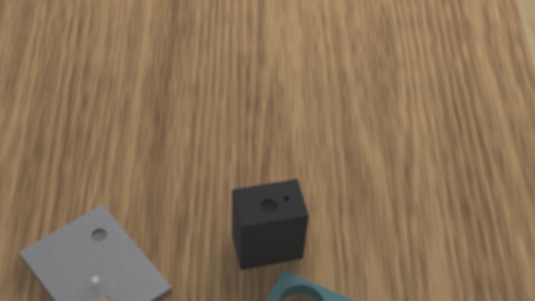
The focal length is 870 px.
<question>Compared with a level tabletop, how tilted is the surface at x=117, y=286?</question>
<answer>0°</answer>
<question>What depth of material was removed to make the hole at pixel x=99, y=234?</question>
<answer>0.5 centimetres</answer>
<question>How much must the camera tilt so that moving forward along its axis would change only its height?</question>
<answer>38°</answer>
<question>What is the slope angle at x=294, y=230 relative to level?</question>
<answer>90°</answer>
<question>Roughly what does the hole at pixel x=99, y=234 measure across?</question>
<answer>1.5 centimetres</answer>
